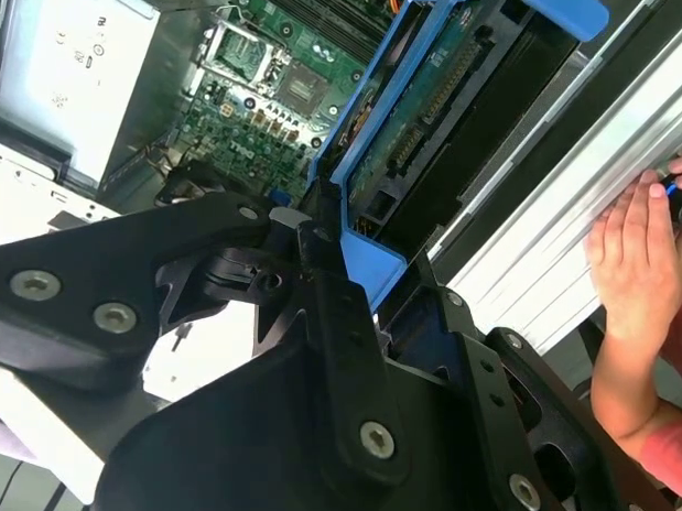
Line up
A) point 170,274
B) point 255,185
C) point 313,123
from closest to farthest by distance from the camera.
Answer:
point 170,274 → point 313,123 → point 255,185

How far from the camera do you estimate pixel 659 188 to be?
43.6cm

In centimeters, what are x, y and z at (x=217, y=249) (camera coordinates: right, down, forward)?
(-2.8, -0.1, 9.8)

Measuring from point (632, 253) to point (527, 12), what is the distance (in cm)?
45.3

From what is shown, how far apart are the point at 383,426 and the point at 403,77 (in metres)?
0.110

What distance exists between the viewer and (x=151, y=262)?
80mm

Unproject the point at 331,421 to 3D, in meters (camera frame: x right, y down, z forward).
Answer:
(-0.001, 0.024, 0.063)

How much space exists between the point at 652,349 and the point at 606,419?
0.169 metres

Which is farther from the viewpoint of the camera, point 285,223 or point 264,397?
point 285,223

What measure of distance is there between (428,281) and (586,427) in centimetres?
5.4

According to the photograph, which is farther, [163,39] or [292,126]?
[292,126]

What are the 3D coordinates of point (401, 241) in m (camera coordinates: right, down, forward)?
(0.018, -0.004, 0.131)

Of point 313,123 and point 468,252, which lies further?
point 313,123

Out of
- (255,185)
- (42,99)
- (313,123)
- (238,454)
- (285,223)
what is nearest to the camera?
(238,454)

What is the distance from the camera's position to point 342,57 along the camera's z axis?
396 millimetres

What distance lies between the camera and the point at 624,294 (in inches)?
19.49

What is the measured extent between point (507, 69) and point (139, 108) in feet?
0.935

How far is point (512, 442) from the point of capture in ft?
0.250

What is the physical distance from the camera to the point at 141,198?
365 millimetres

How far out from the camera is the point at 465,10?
120mm

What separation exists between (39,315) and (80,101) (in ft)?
0.922

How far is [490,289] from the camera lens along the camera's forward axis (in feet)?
1.806

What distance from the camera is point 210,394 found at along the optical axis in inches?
2.60
